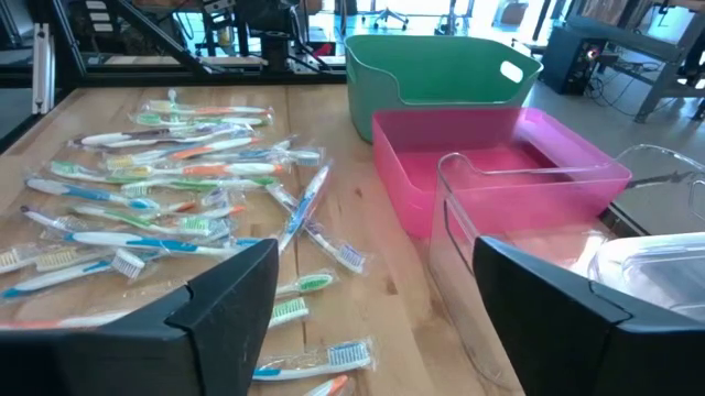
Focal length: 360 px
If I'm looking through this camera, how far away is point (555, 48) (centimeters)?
about 329.9 centimeters

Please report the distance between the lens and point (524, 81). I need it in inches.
about 20.0 inches

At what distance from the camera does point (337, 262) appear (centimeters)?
about 34.7 centimeters

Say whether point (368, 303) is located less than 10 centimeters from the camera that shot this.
no

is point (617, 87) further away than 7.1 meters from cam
no

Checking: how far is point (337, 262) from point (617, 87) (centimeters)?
about 385.4 centimeters

